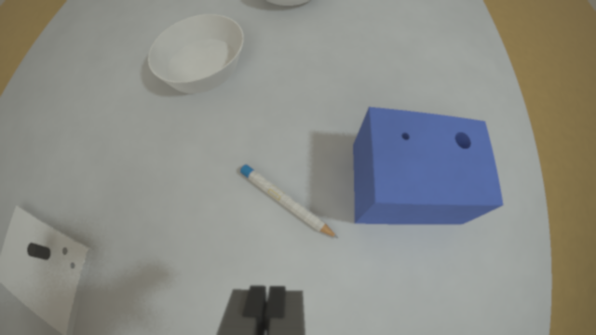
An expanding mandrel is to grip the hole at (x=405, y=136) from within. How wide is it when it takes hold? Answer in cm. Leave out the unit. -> 0.7
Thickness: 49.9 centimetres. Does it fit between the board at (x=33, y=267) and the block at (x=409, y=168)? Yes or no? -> no
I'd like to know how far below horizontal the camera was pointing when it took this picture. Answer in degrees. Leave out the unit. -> 67
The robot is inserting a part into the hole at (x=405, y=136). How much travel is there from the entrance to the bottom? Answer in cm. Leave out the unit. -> 0.8
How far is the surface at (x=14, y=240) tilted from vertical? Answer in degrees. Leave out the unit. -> 90
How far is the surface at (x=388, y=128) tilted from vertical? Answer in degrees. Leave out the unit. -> 90
